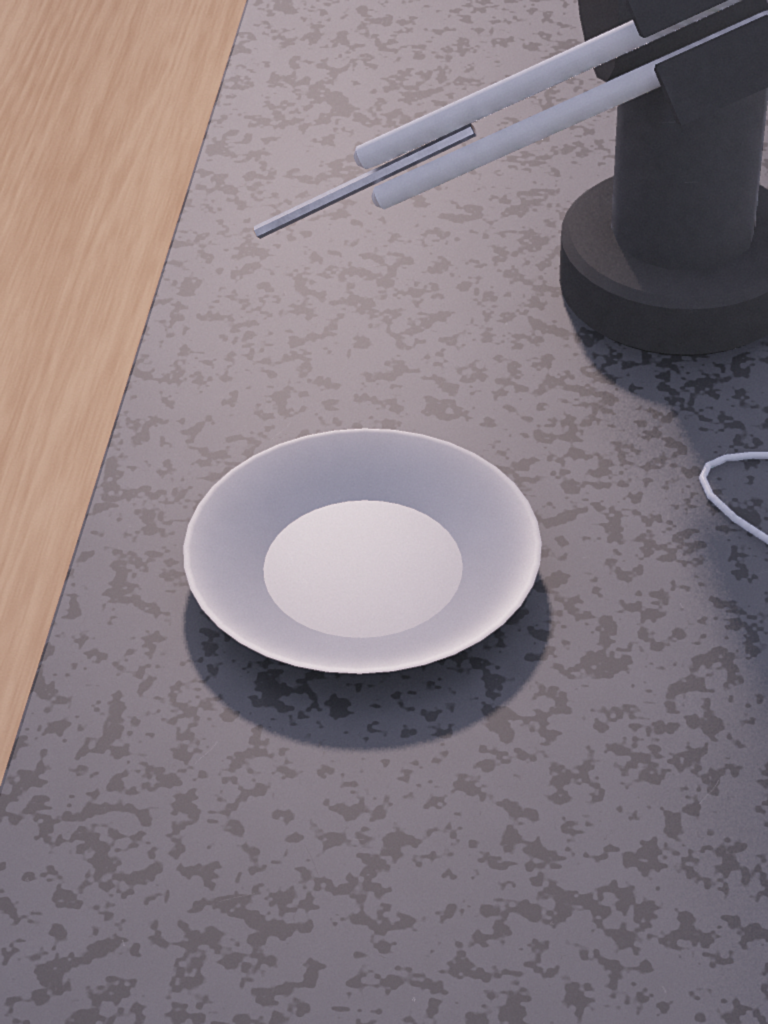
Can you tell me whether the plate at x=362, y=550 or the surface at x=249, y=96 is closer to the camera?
plate at x=362, y=550

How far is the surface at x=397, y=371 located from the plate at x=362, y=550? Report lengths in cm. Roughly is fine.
13

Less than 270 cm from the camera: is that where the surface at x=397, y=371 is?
Yes

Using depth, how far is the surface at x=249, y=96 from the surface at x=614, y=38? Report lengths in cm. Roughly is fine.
75

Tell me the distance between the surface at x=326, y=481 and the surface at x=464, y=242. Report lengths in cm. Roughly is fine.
20

